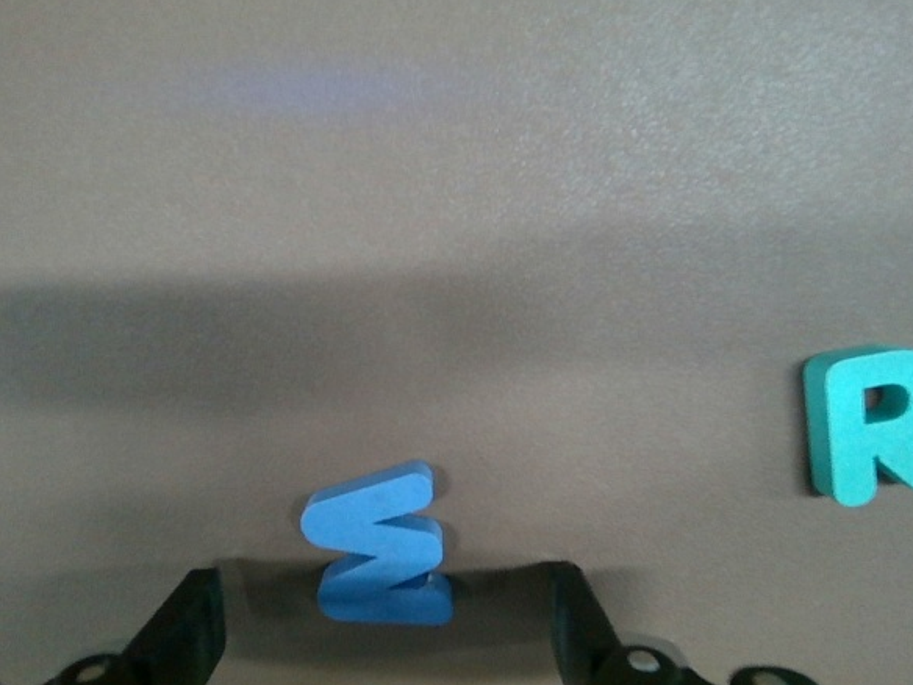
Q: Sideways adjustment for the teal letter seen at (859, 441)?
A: 10.4 cm to the right to line up with the teal letter seen at (859, 441).
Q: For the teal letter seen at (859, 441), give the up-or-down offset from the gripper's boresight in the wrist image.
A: Go 4.6 cm up.
